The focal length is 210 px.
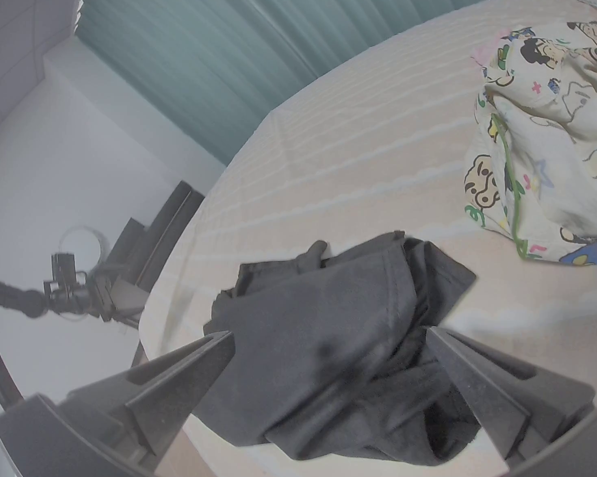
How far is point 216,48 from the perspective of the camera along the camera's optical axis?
121.1 cm

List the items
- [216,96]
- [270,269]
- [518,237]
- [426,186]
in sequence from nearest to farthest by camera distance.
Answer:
[518,237] → [426,186] → [270,269] → [216,96]

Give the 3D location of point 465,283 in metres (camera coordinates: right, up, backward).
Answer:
(0.113, -0.032, -0.116)

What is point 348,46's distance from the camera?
0.999m

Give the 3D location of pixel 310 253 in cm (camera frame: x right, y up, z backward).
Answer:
(1.4, -1.7, -23.8)

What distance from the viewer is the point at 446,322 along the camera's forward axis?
12.0 centimetres

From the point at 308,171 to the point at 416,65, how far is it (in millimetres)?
362

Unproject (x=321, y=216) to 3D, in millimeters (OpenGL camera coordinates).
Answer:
(31, 30, -283)

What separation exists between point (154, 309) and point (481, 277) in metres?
0.847

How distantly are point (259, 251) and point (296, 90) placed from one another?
1.537 m

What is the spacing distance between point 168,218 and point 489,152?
2457 mm

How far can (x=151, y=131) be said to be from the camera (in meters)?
1.889

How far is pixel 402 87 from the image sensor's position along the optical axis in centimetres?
32.8

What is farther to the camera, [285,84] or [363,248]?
[285,84]

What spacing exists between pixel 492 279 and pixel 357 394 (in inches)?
4.70

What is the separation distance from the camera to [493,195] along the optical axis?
0.365 feet

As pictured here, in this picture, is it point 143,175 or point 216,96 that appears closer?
point 216,96

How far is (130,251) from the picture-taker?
182.9 centimetres

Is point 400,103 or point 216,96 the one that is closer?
point 400,103

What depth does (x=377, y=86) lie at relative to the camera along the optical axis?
1.334 ft

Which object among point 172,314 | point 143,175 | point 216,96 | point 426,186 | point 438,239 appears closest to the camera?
point 438,239

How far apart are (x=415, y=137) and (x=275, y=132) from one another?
64.5cm

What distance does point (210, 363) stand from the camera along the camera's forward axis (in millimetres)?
76
